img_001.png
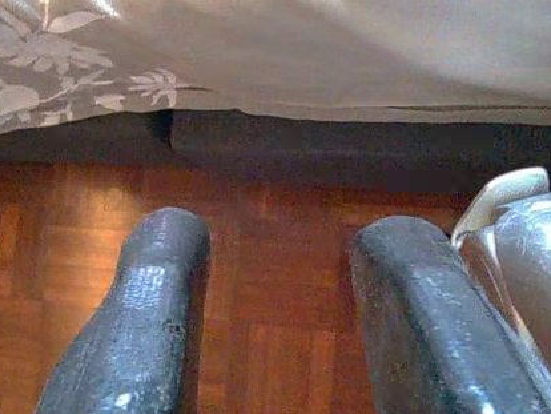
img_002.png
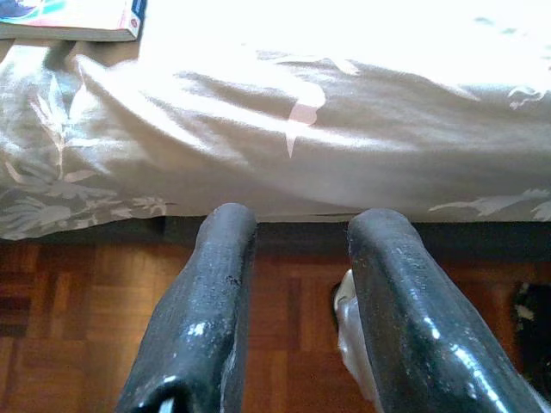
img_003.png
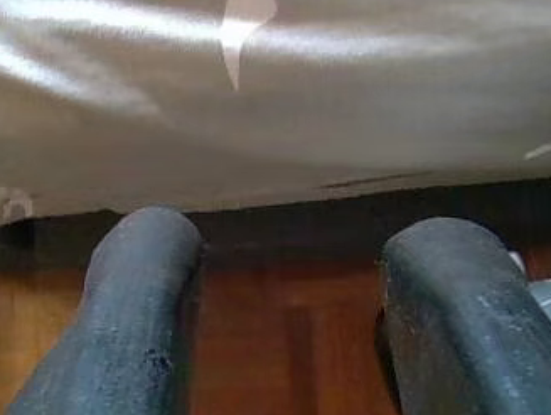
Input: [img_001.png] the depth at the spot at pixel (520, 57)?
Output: about 12.4 inches
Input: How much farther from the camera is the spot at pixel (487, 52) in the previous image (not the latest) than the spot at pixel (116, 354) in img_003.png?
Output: 7.3 inches
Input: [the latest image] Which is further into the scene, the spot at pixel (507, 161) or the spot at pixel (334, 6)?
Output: the spot at pixel (507, 161)
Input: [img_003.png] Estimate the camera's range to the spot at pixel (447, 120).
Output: about 12.6 inches
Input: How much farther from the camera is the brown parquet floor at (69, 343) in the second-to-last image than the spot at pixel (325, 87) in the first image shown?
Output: 13.1 inches
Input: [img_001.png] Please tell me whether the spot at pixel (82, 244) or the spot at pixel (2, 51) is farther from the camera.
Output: the spot at pixel (82, 244)
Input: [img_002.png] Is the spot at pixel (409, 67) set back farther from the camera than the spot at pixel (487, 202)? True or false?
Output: false
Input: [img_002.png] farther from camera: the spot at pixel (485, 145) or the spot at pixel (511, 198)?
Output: the spot at pixel (511, 198)
